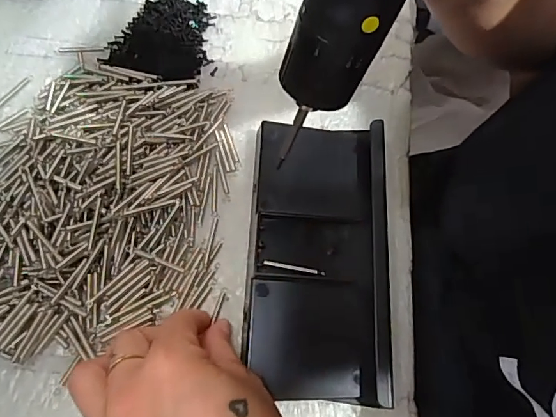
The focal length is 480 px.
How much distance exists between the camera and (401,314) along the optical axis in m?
0.29

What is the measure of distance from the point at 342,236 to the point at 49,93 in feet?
0.72

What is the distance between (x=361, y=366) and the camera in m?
0.27

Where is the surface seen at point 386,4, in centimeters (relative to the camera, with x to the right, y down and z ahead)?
(3.7, -7.1, 16.6)

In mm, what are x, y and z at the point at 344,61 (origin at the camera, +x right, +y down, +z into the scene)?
(25, -55, 180)

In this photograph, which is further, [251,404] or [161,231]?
[161,231]

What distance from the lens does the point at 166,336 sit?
0.685ft

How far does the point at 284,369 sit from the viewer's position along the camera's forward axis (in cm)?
26.1

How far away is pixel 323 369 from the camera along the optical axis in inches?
10.36

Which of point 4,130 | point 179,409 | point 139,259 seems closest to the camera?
point 179,409

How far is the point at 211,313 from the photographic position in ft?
0.93

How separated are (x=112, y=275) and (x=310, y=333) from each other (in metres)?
0.12

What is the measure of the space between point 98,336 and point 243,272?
0.296 feet

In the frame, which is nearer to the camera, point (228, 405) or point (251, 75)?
point (228, 405)

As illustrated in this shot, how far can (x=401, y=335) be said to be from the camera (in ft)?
0.94

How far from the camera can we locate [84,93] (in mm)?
312

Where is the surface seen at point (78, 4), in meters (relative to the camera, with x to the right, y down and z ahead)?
(-0.148, -0.151, 0.349)

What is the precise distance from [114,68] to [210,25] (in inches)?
3.14

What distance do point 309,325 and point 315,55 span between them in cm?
15.3

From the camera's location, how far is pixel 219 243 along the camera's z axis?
296mm

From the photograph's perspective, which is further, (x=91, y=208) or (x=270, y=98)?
(x=270, y=98)

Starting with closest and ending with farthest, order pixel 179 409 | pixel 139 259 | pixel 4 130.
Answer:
1. pixel 179 409
2. pixel 139 259
3. pixel 4 130
